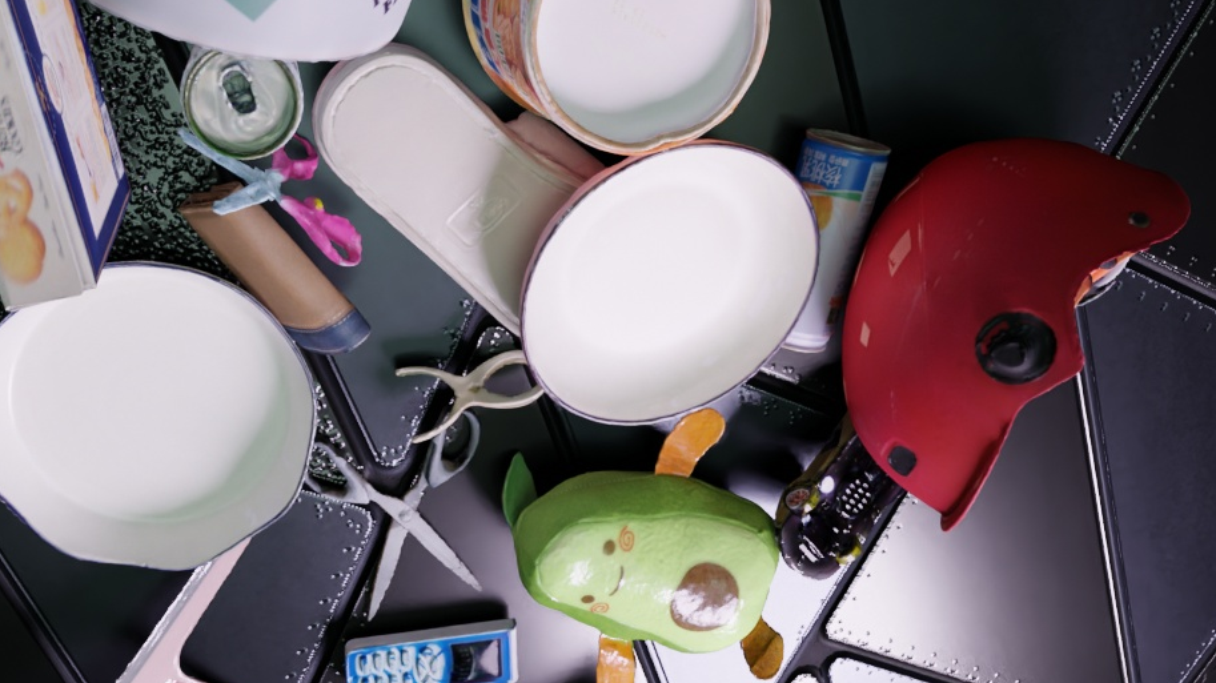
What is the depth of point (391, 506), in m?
0.82
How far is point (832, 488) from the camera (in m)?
0.82
